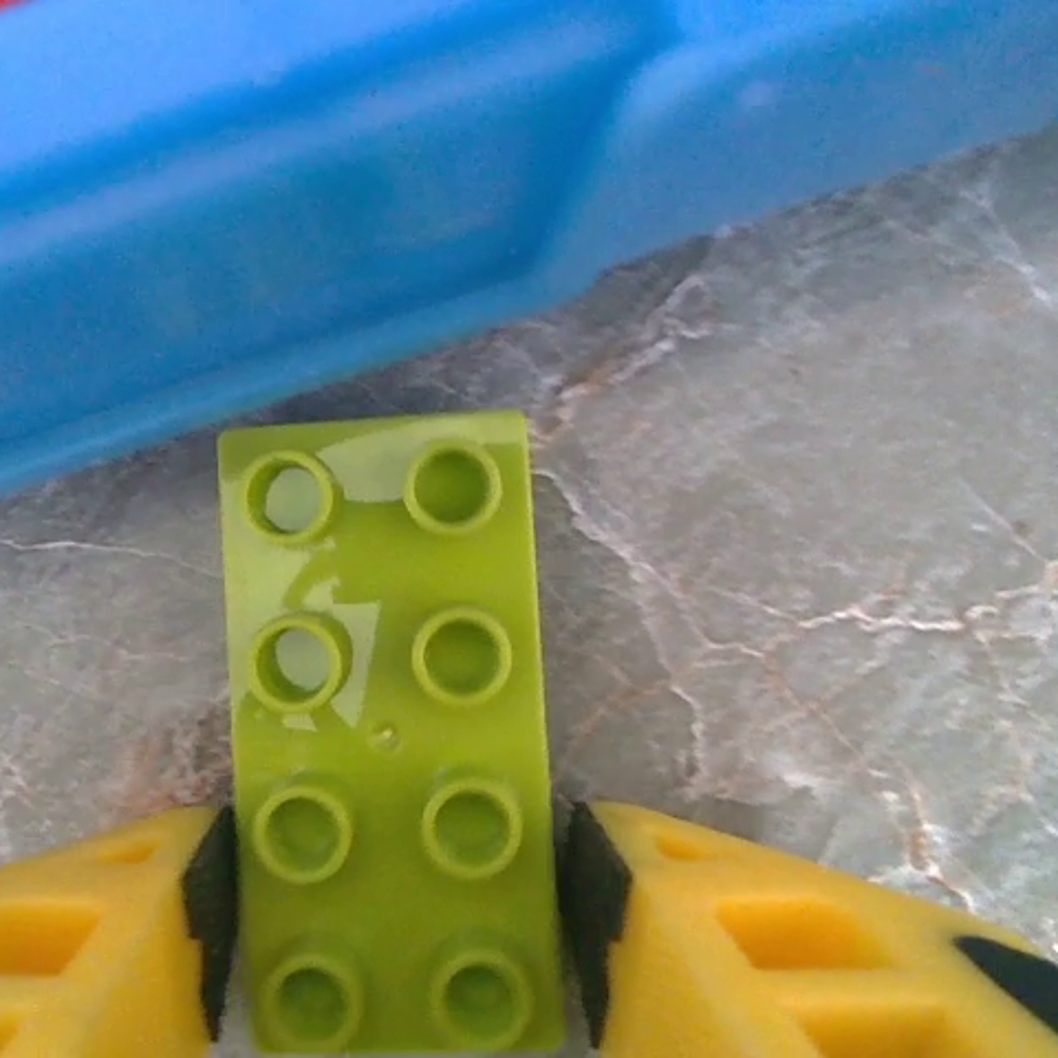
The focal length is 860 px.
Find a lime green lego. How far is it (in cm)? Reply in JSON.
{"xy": [397, 876], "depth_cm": 8.5}
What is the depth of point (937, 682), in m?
0.091
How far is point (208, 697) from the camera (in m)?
0.097
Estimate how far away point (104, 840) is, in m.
0.080
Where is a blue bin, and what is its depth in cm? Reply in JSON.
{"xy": [54, 236], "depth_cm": 4.4}
